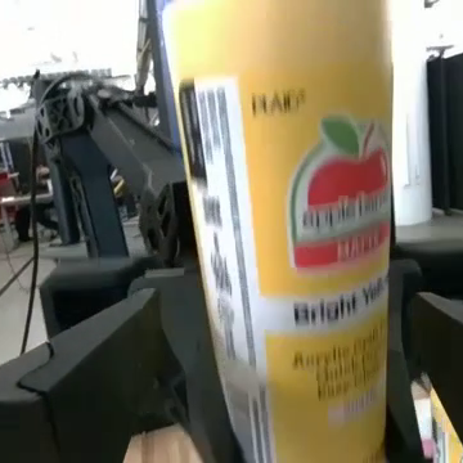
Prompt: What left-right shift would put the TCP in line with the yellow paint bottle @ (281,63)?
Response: Left by 0.4cm.

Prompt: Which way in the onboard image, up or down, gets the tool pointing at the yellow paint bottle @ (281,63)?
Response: Up.

